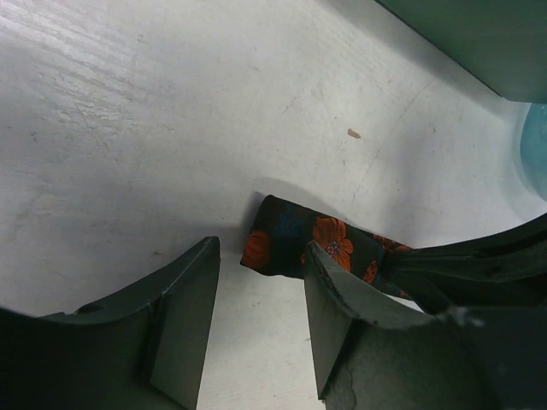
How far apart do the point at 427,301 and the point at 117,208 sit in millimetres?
192

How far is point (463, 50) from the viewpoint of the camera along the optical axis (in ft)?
0.672

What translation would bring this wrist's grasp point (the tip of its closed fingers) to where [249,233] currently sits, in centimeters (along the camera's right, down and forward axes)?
(-0.6, -0.5, 1.4)

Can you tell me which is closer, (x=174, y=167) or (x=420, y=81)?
(x=174, y=167)

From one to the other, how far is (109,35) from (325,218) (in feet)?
0.398

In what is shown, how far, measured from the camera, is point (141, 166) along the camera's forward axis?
124mm

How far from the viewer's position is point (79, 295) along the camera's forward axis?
122 millimetres

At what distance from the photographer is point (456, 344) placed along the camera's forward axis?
1.25 inches

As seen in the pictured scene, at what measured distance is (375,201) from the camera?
223 millimetres

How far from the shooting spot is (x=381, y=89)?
7.71 inches

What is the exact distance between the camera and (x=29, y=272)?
4.35 inches

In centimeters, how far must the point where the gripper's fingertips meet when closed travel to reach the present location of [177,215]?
3.8

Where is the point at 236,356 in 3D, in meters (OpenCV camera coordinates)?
(-0.019, 0.080, 0.181)

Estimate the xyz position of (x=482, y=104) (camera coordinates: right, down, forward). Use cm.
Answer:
(17.8, -8.8, 28.1)

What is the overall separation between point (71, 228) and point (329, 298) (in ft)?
0.297

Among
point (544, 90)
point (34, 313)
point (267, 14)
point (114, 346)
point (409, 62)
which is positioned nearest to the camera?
point (114, 346)

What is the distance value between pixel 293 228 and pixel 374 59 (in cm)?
10.6

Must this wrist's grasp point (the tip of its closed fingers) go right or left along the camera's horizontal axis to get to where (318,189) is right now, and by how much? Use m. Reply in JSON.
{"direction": "right", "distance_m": 0.031}

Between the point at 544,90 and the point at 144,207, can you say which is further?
the point at 544,90

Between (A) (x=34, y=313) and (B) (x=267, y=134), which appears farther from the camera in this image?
(B) (x=267, y=134)

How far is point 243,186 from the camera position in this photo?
154mm

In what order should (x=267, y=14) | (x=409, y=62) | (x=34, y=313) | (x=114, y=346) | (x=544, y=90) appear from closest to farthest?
1. (x=114, y=346)
2. (x=34, y=313)
3. (x=267, y=14)
4. (x=409, y=62)
5. (x=544, y=90)

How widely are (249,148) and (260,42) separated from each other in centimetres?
4.4

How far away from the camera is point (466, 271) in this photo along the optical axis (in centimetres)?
18.5

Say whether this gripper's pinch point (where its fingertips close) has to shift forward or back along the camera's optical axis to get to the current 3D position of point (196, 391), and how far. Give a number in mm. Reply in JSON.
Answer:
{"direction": "back", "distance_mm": 38}

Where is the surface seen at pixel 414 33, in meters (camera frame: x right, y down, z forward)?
(0.086, -0.106, 0.200)

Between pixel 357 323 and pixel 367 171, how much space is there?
0.158 metres
